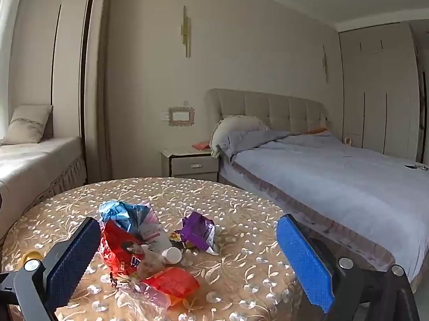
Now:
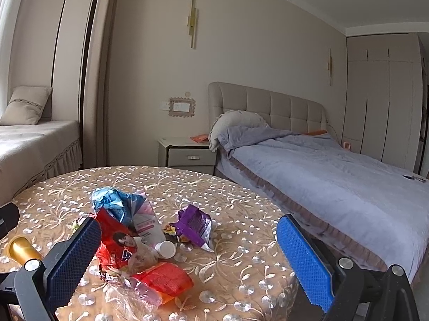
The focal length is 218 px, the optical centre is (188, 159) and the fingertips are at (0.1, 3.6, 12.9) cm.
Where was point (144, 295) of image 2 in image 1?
[153, 298]
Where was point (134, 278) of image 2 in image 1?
[143, 283]
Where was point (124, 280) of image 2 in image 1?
[134, 285]
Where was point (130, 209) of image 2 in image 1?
[136, 219]
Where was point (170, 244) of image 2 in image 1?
[176, 250]
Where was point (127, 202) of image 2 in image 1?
[133, 213]
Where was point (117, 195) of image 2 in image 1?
[123, 207]
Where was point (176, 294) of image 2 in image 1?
[184, 295]
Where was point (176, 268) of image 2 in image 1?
[183, 272]
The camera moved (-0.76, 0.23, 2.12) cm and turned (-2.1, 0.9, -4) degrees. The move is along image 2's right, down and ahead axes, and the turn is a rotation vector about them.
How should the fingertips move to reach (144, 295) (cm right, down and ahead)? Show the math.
Same point in image 1: (153, 298)
Lens distortion: too large to triangulate
Estimated depth ≈ 24.3 cm
Right of the camera ≈ -5.8 cm
Down from the camera ≈ 18.1 cm
Offset = (right, down, depth) − fingertips = (-5.8, 18.1, 24.3) − (0.1, 3.6, 12.9) = (-5.9, 14.5, 11.4) cm
Between the fingers? no
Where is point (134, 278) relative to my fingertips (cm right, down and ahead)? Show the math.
Same point in image 1: (143, 283)
Lens distortion: too large to triangulate
Estimated depth ≈ 25.5 cm
Right of the camera ≈ -7.2 cm
Down from the camera ≈ 16.0 cm
Offset = (right, down, depth) − fingertips = (-7.2, 16.0, 25.5) − (0.1, 3.6, 12.9) = (-7.3, 12.4, 12.6) cm
Between the fingers? no
